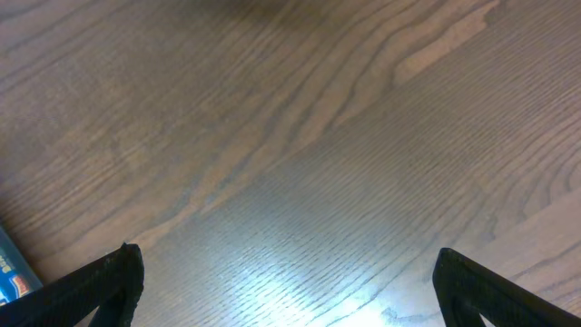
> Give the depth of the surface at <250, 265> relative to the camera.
About 28.7cm from the camera.
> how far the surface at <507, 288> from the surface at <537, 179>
Roughly 29.0cm in a straight line.
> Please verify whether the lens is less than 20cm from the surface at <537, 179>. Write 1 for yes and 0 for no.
0
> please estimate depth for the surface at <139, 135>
Somewhere near 27.4cm.
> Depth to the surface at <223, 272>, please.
About 28.7cm from the camera.
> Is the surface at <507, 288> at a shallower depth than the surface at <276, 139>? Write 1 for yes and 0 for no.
1
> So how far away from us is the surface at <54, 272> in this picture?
Roughly 28.4cm.
